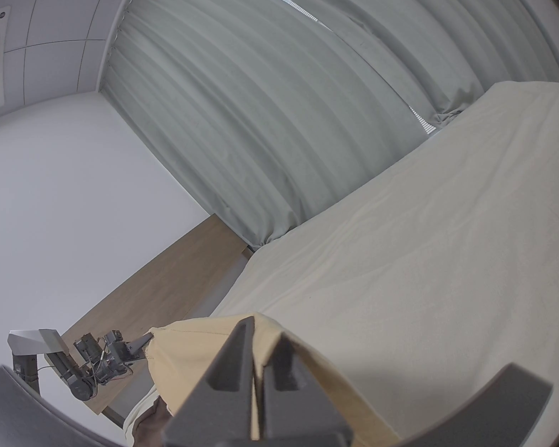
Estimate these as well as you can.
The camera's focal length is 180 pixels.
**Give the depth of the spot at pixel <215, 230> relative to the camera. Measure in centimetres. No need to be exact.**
around 139 centimetres

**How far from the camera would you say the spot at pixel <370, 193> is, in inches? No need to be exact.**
around 32 inches

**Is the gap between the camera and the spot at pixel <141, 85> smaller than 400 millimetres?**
no

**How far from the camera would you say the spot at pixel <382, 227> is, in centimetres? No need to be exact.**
around 54 centimetres

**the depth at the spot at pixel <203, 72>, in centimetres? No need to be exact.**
around 91 centimetres

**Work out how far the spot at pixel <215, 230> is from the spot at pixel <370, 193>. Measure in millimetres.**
around 1103 millimetres

